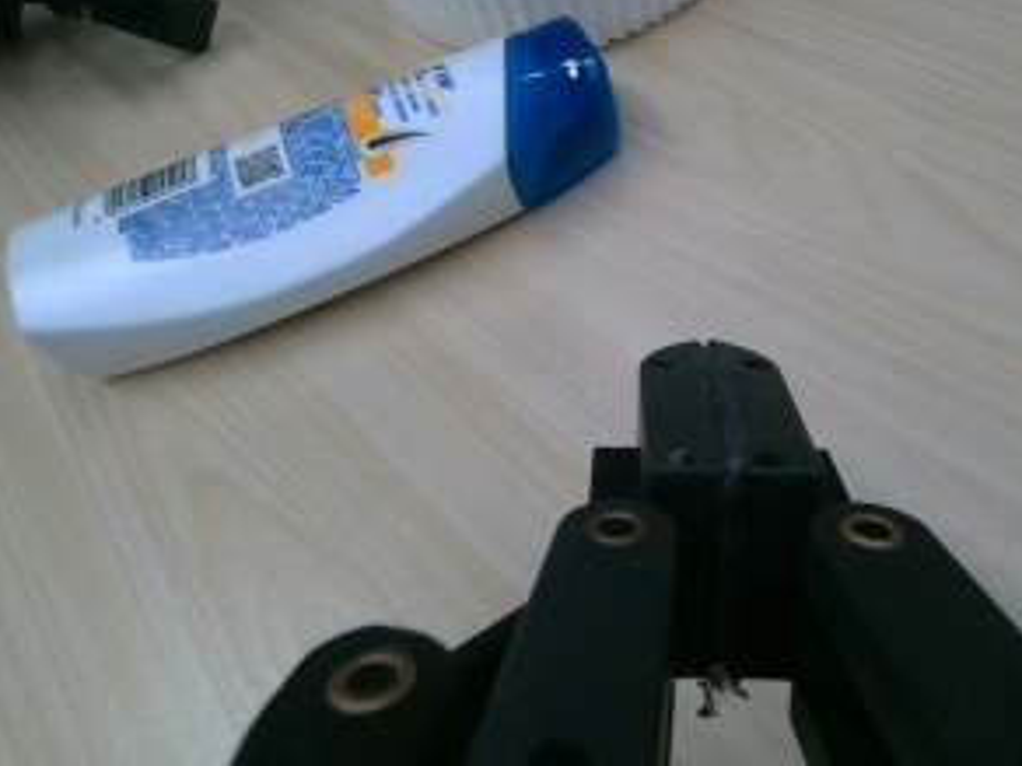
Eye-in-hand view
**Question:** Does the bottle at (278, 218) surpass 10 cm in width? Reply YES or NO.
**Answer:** NO

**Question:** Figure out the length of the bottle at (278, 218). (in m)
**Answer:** approximately 0.166 m

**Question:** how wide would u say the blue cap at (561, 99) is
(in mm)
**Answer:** approximately 31 mm

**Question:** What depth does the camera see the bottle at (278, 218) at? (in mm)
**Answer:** approximately 198 mm

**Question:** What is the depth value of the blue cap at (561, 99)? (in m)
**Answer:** approximately 0.209 m

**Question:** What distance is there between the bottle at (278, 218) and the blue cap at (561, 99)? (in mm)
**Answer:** approximately 82 mm

